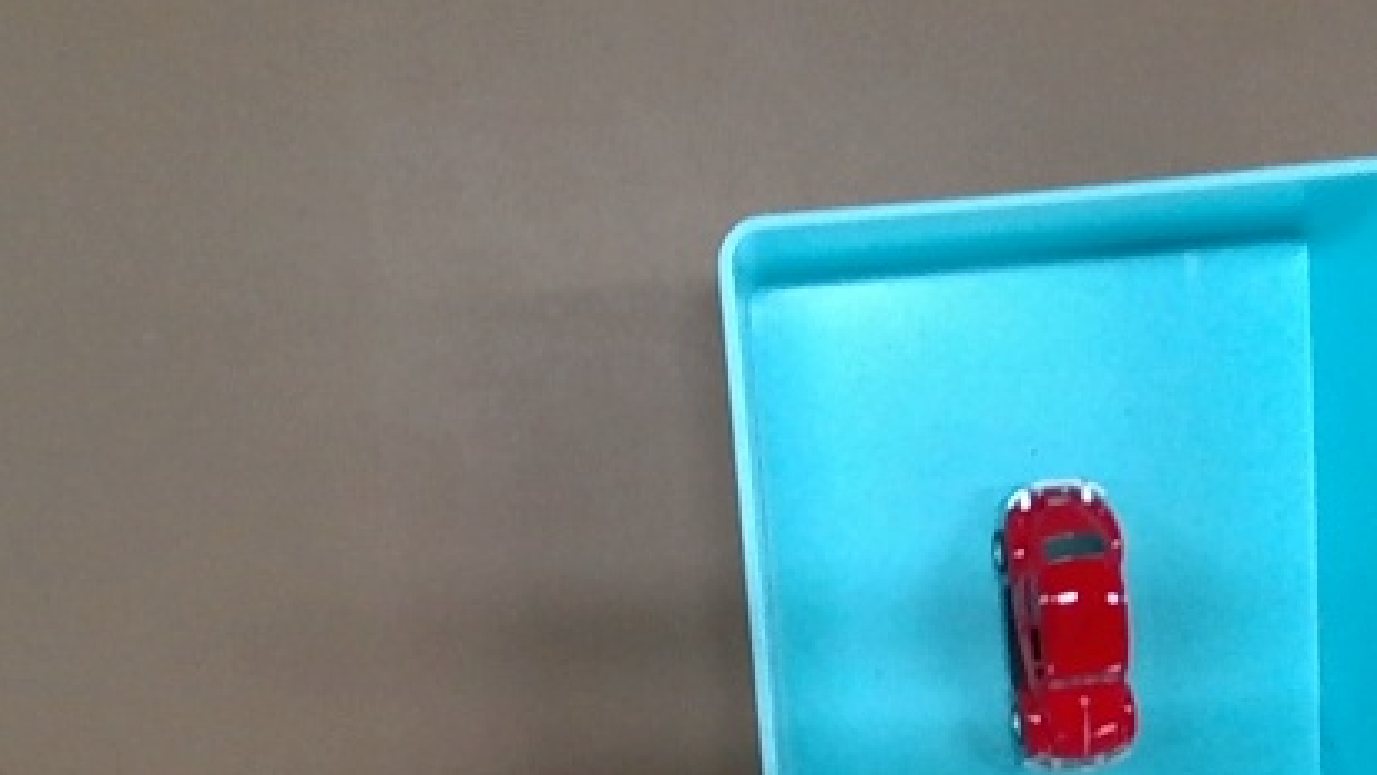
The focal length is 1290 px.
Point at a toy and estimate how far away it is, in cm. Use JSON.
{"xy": [1066, 626], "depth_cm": 48.3}
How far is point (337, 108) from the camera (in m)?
0.501
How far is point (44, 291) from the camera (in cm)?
51.3
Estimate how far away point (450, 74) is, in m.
0.498
